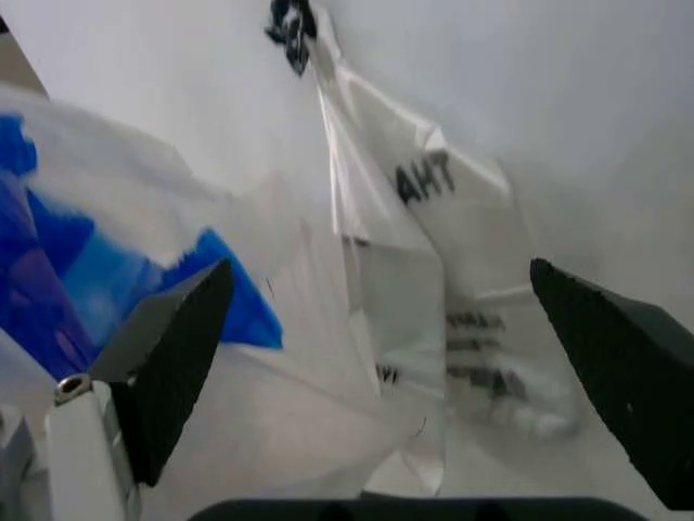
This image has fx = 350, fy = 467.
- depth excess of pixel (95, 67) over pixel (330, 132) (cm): 25.9
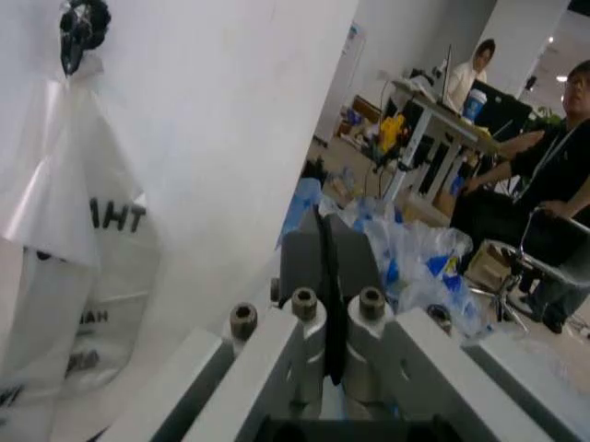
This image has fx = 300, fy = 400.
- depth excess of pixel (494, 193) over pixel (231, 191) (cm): 117.3
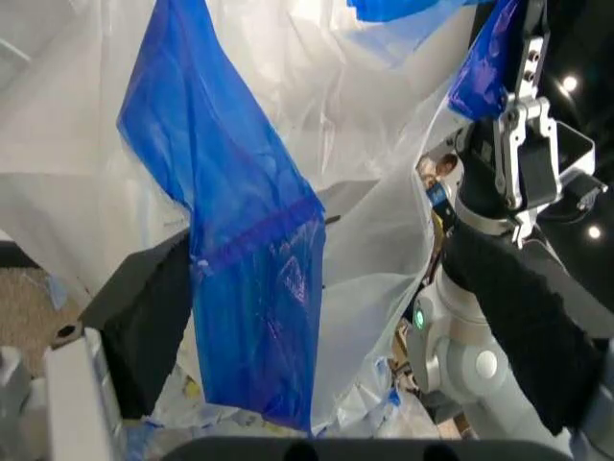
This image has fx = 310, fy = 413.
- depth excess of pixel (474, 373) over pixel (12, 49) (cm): 7.2
